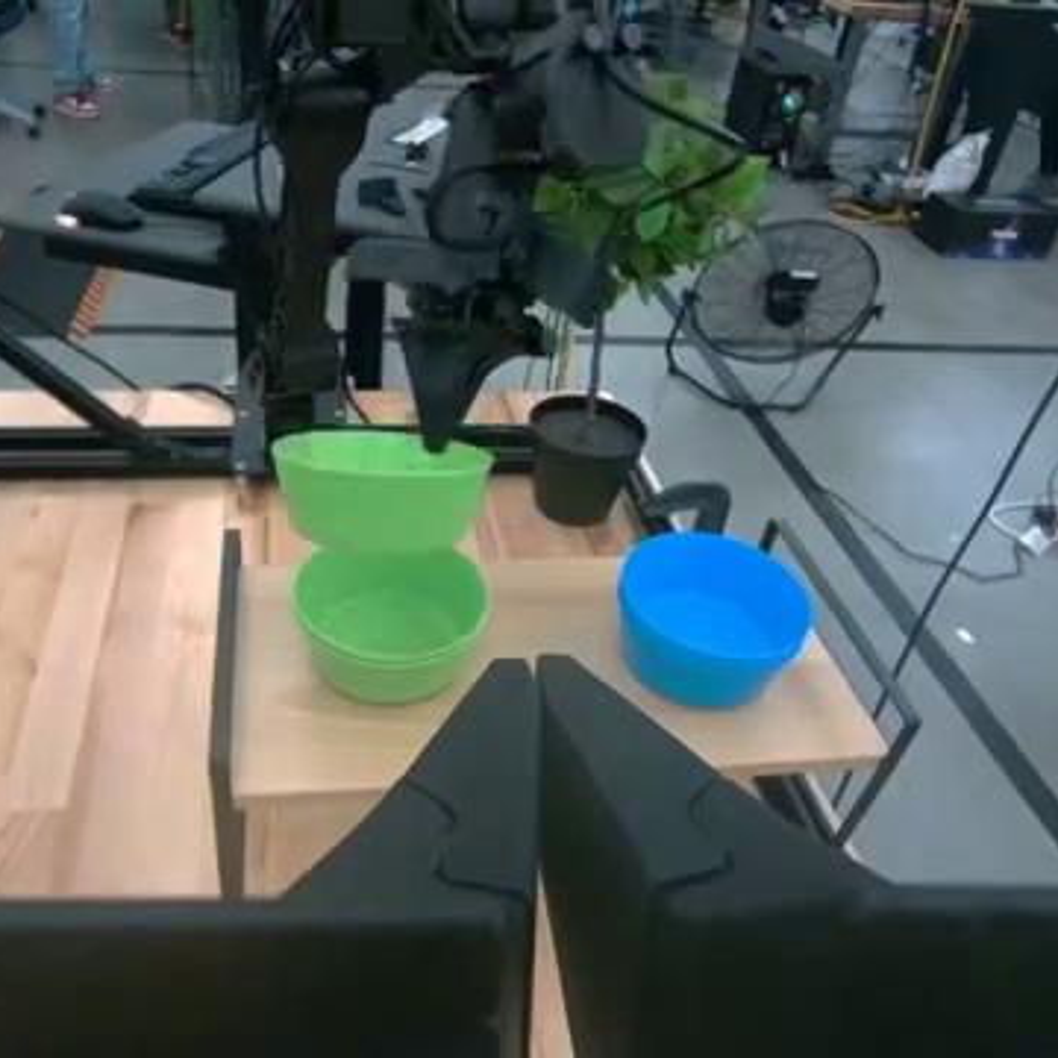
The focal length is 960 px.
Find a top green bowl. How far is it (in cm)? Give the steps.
Location: (383, 498)
Endpoints: (283, 490), (483, 490)
Size in the image = 483 - 283 = 200 px
Physical size ≈ 11.6 cm
Depth = focal length * physical size / size in the image = 960 * 11.6 / 200 = 55.7 cm
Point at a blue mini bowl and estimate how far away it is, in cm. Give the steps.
Location: (718, 603)
Endpoints: (624, 620), (812, 620)
Size in the image = 812 - 624 = 188 px
Physical size ≈ 11.4 cm
Depth = focal length * physical size / size in the image = 960 * 11.4 / 188 = 58.2 cm
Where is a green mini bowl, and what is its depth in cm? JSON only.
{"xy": [389, 606], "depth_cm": 62.4}
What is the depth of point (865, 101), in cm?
527.8
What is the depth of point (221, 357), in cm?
288.5
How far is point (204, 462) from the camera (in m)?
0.982
